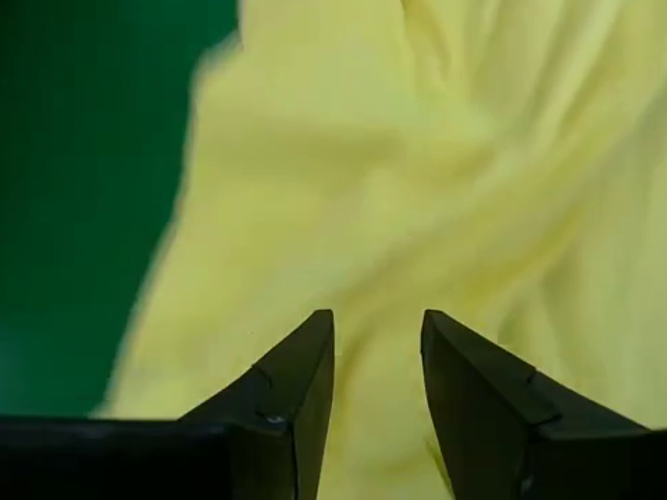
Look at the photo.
> Is pixel (71, 228) farther from the camera than pixel (631, 20), or is it the other way around?
Pixel (71, 228)
> Is pixel (645, 206) farther from the camera than pixel (0, 61), or is it the other way around?
Pixel (0, 61)
> Is pixel (9, 65) farther from the camera than pixel (435, 392), or is it the other way around?
Pixel (9, 65)
> Depth reading at pixel (4, 107)?
Roughly 299 mm
